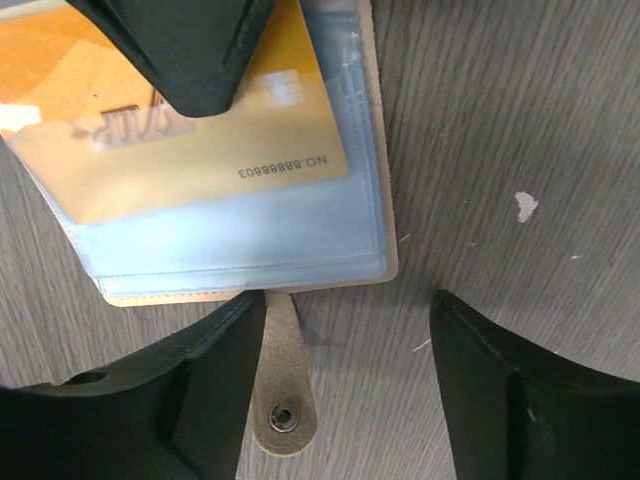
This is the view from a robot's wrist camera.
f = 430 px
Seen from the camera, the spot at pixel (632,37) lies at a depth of 9.9 cm.
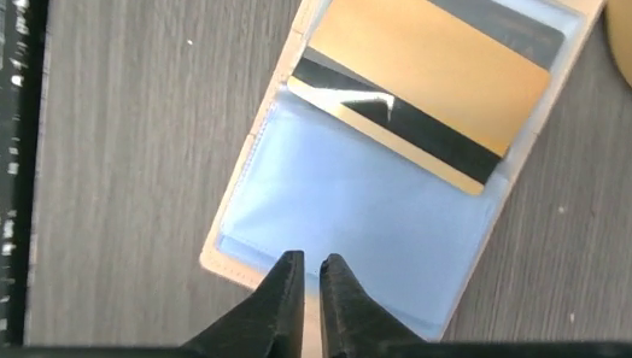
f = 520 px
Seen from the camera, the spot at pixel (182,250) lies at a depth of 21.4 cm.
